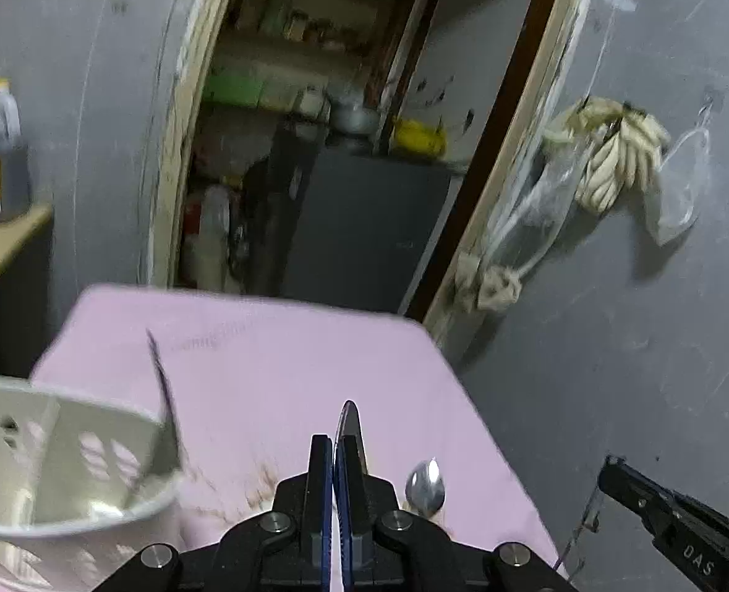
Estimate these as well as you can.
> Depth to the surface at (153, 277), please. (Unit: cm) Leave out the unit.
69.3
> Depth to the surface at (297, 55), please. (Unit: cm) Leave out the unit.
165.5
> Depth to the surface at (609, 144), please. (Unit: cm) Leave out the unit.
63.2
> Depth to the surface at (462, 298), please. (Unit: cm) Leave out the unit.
89.7
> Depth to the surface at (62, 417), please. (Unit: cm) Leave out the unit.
13.5
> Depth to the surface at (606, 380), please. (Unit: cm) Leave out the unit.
67.3
